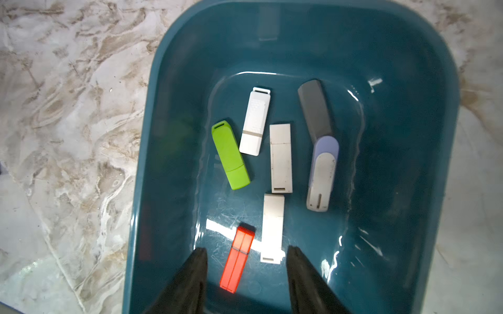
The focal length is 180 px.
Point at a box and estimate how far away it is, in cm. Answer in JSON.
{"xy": [408, 136], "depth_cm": 10.4}
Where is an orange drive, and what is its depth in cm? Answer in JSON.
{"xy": [236, 261], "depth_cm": 16.1}
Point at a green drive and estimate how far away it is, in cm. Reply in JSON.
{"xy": [231, 154], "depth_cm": 15.6}
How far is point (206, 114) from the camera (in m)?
0.163
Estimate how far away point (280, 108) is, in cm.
15.6
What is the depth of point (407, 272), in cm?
9.4
